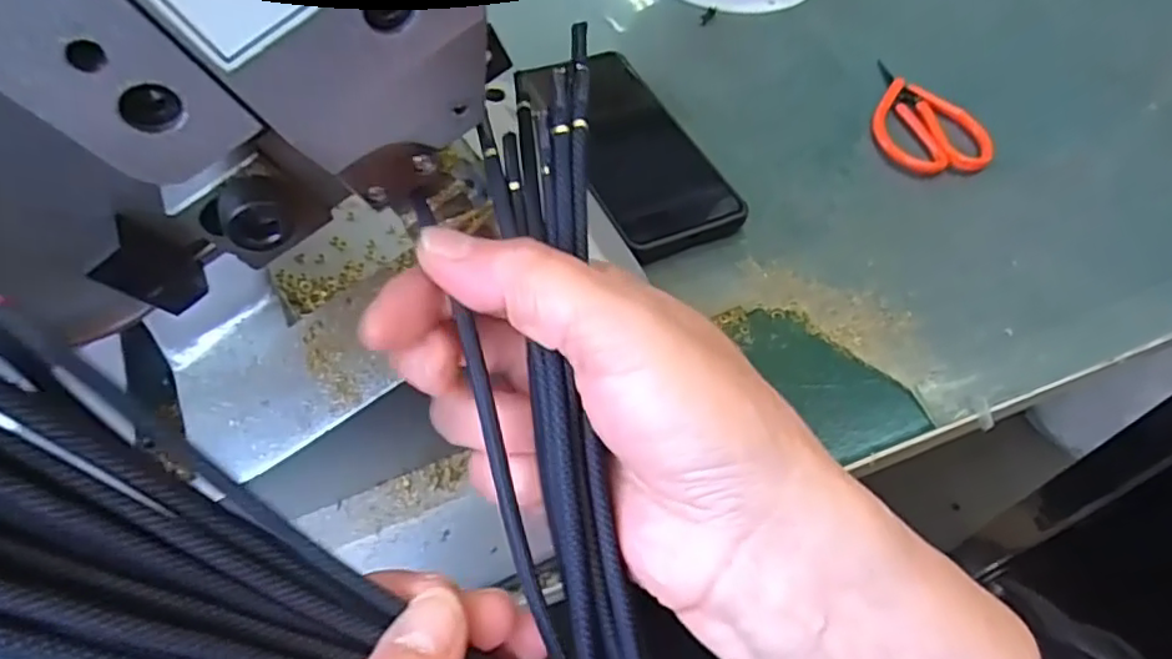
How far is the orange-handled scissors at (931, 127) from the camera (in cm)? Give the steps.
Edge pixels: (876, 104), (987, 166)
Real span parallel to the image plane ≈ 8.3 cm
Span in pixels = √((987 - 876)² + (166 - 104)²) = 127 px
Focal length ≈ 720 px
Distance = focal length · real span / span in pixels = 720 · 8.3 / 127 = 47.1 cm
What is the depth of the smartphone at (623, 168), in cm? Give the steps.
Edge pixels: (561, 64), (696, 246)
Real span parallel to the image plane ≈ 13.4 cm
Span in pixels = √((696 - 561)² + (246 - 64)²) = 227 px
Distance = focal length · real span / span in pixels = 720 · 13.4 / 227 = 42.5 cm
